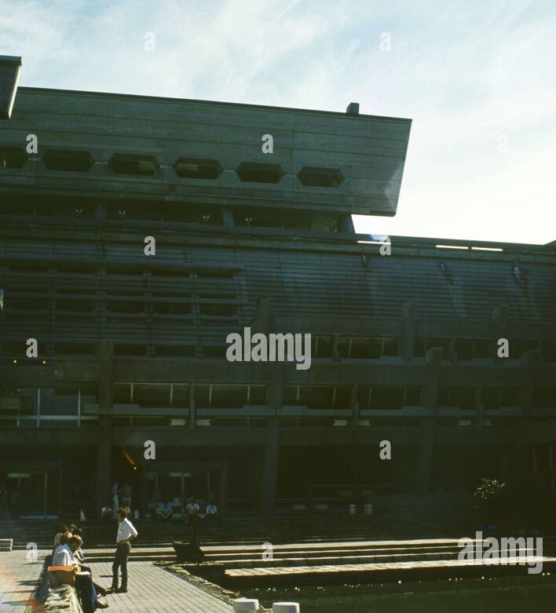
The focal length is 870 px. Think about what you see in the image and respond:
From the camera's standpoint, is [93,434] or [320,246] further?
[320,246]

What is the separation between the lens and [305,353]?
155 feet

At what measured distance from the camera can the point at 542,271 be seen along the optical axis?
5742cm

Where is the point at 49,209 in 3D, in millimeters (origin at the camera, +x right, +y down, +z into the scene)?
(-15790, -6607, 60374)

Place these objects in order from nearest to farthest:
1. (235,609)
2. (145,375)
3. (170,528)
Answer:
(235,609), (170,528), (145,375)

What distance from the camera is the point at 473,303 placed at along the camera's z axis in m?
53.8

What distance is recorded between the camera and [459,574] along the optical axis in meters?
22.9

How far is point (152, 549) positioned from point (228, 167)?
35.8m

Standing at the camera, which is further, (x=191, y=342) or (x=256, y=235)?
(x=256, y=235)

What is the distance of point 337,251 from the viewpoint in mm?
54644

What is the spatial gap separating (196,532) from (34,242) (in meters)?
29.7

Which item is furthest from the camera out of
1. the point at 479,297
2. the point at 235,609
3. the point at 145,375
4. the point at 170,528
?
the point at 479,297

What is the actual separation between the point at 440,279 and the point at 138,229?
1901 centimetres

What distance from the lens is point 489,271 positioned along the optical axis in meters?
56.2

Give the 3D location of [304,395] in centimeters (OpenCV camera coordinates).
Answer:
(142, 486, 4674)

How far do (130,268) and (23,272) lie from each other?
6.08 meters

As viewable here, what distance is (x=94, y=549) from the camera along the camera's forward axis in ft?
98.3

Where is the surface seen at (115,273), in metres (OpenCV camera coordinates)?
(-9.49, -1.90, 50.94)

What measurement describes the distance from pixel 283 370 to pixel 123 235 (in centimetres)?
1405

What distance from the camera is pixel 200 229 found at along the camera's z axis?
189ft

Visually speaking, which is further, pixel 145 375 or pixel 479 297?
pixel 479 297

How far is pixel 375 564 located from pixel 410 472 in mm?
25539

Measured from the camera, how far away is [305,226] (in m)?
65.7
